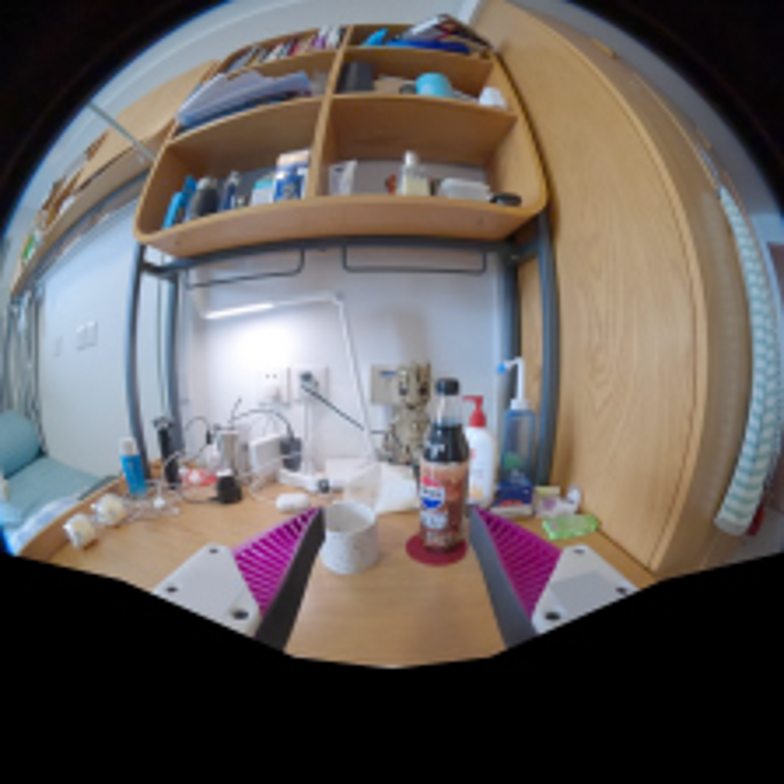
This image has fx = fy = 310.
### Is it true or false that the red cap at [477, 418] lies on the side of the white cup at [348, 544] opposite the left?
True

### Shifting the white cup at [348, 544] which way, right or left in the camera view, would widen the horizontal gap between it and the red cap at [477, 418]?
Left

### If a loop walks image rows from top to bottom, which of the red cap at [477, 418] or the white cup at [348, 544] does it hit first?
The red cap

### Towing the white cup at [348, 544] and the red cap at [477, 418] away from the lens together, is the white cup at [348, 544] the trailing one?
Yes

### Suppose a depth-based mist overlay is applied to the picture. Which of the red cap at [477, 418] or the white cup at [348, 544] would be hidden more by the mist?
The red cap

